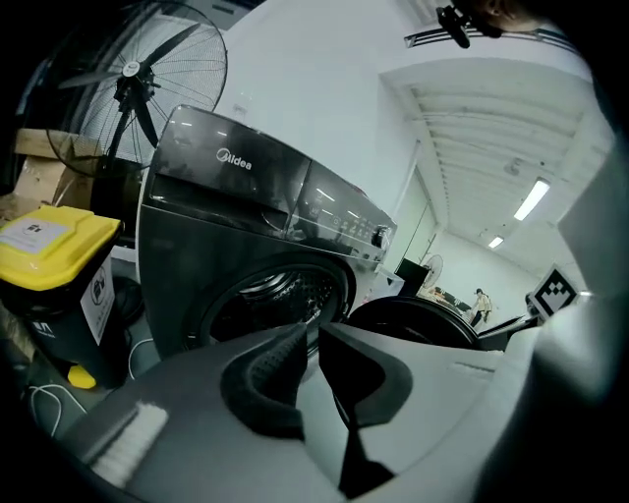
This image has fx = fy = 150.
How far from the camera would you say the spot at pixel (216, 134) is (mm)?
131 millimeters.
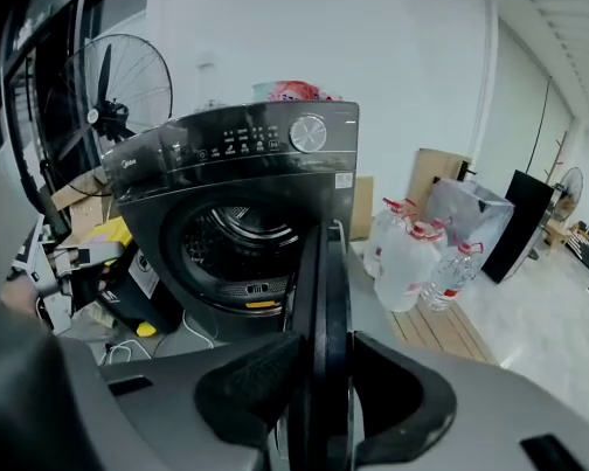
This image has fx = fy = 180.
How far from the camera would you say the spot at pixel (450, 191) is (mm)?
938 millimeters.
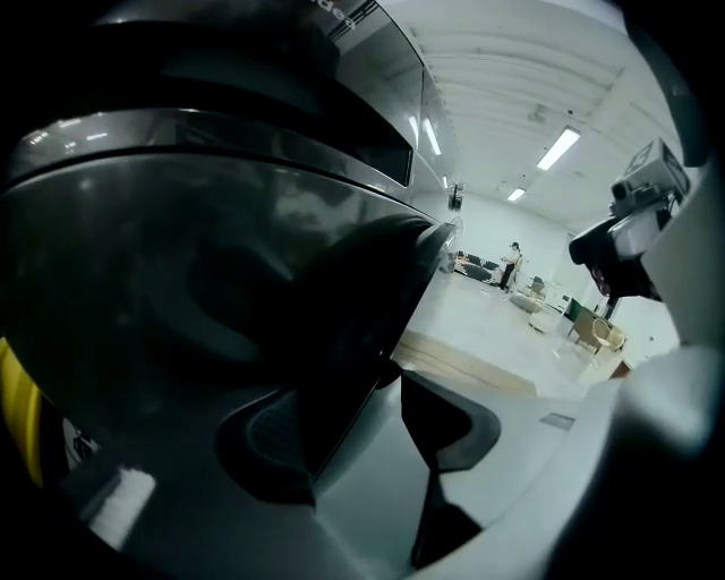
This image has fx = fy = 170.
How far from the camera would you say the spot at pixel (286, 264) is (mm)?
73 millimeters.
